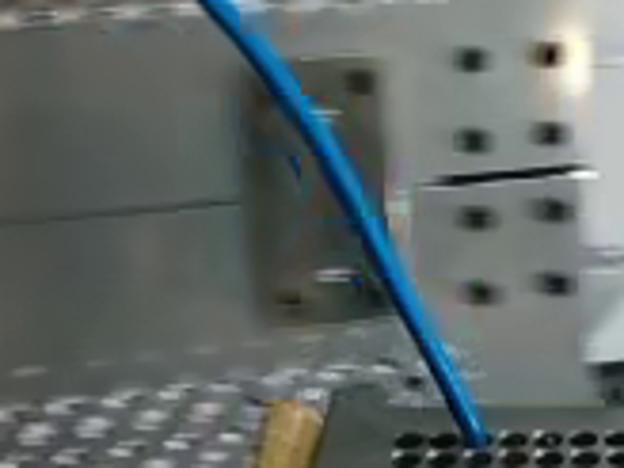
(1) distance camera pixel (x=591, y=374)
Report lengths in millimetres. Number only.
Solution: 449
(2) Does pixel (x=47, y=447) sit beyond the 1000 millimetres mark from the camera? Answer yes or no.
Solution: No
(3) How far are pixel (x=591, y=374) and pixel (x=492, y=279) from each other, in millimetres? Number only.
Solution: 58
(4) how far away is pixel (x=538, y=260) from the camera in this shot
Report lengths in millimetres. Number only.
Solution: 439
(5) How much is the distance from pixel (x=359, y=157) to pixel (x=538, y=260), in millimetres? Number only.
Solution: 81
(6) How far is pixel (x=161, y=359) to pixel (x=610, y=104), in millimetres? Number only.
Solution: 204
